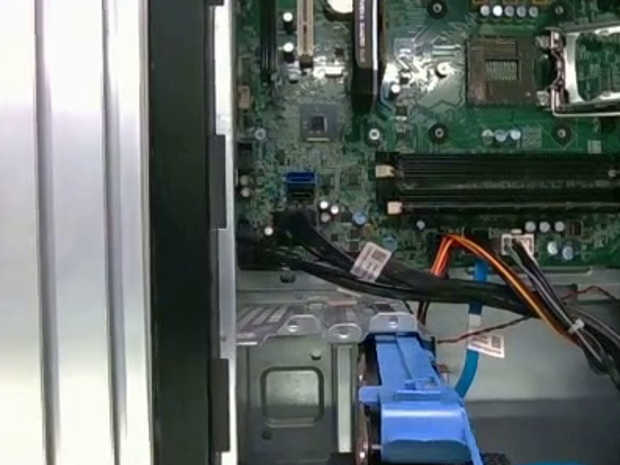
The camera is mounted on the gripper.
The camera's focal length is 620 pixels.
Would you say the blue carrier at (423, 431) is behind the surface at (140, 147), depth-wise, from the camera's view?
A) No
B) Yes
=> A
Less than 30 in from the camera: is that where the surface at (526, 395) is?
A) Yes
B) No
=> A
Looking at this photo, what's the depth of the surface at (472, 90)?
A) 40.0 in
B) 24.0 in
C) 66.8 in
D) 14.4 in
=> D
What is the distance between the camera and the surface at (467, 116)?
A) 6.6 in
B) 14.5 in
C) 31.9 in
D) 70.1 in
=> B
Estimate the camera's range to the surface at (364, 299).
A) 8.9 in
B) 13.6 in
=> B
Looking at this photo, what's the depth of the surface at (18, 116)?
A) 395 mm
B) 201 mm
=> A
